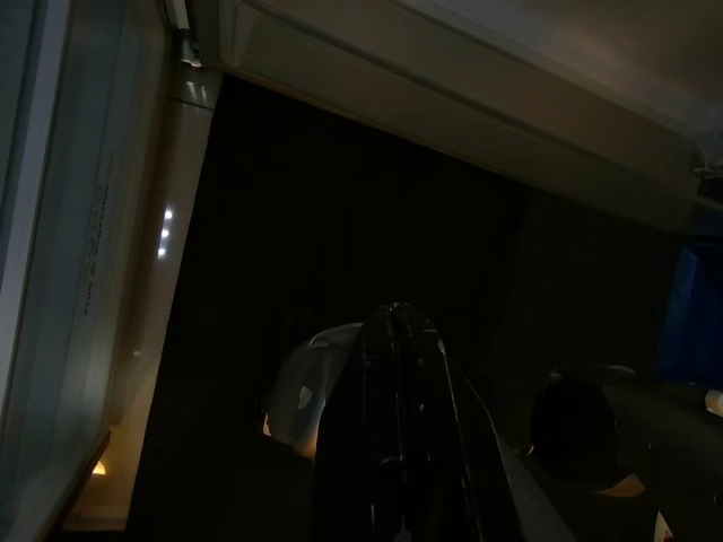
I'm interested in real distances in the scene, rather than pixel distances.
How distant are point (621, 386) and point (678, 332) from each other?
0.636 meters

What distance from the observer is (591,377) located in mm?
355

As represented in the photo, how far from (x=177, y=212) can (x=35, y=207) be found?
37.6cm

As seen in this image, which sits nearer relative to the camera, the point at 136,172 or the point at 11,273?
the point at 11,273

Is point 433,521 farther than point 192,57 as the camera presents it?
No

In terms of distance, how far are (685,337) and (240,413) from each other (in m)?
0.797

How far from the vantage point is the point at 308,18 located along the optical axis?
0.371m

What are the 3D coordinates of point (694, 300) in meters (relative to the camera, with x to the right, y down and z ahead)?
(0.601, 0.059, 0.841)

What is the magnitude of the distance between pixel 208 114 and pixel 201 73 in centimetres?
5.4

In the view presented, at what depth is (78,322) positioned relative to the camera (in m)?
0.442

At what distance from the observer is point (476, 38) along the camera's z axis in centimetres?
35.6

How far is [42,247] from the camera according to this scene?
284mm

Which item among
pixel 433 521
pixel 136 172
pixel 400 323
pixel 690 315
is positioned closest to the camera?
pixel 433 521

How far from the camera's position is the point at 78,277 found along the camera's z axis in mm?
394

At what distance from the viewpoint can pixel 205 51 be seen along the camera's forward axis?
1.878 ft

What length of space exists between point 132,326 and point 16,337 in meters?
0.365

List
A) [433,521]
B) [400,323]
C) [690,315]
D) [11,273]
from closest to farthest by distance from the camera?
[433,521]
[400,323]
[11,273]
[690,315]

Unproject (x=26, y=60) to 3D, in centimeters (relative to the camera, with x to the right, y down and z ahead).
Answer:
(-18.2, -11.1, 24.2)

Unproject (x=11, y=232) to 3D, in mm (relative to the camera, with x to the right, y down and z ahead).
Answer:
(-204, -21, 259)

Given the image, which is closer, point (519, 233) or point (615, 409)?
point (615, 409)

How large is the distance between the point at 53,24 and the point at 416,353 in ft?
0.908

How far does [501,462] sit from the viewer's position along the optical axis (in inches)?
2.70

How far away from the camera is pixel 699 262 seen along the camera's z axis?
83.8 cm
